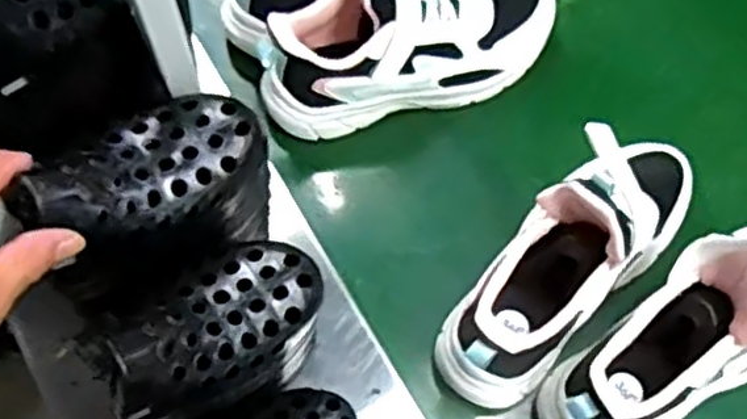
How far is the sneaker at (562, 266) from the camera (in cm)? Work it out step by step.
Edge pixels: (660, 142), (471, 404)
Real size across the line of sight ~ 23.7 cm
Size in the image = sqrt((660 - 471)**2 + (404 - 142)**2) = 323 px
Focal length ~ 850 px
Depth = focal length * real size / size in the image = 850 * 23.7 / 323 = 62.4 cm
